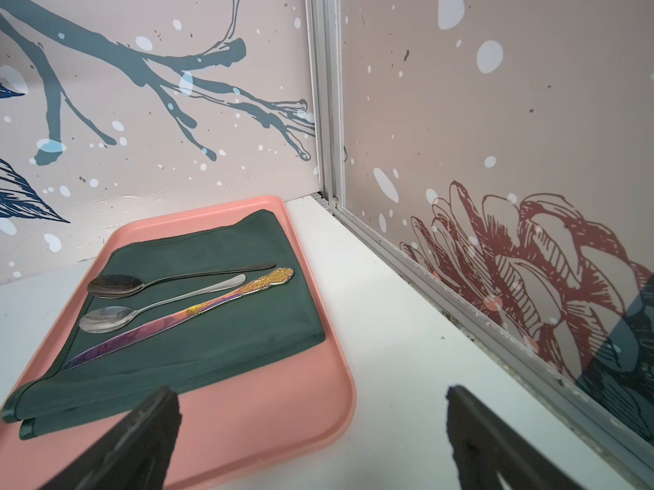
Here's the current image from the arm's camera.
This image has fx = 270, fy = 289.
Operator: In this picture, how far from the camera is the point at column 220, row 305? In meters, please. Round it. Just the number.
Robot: 0.29
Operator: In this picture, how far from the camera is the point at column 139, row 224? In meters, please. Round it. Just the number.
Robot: 0.44
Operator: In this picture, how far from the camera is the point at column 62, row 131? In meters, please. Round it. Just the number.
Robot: 0.36
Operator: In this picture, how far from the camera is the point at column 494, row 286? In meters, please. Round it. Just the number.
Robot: 0.33
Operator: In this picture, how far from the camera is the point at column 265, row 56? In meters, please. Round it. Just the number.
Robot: 0.45
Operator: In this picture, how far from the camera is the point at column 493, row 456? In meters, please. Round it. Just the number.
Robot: 0.07
